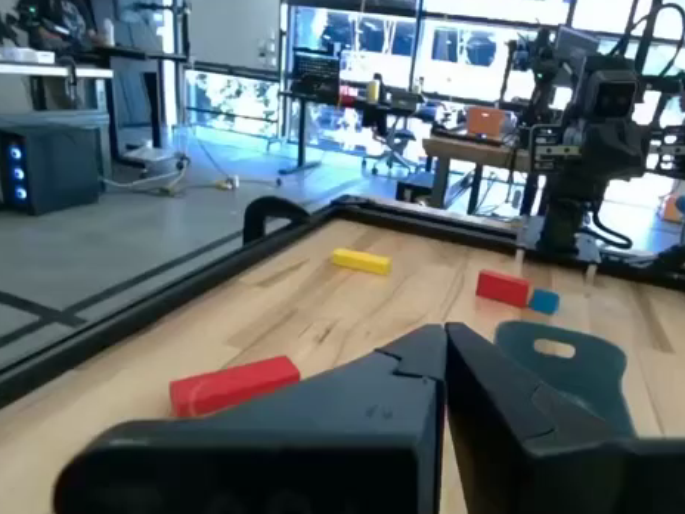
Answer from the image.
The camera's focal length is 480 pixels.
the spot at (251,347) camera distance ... 1.4 feet.
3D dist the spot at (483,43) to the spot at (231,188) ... 8.4 feet.
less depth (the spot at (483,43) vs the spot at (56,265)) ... The spot at (56,265).
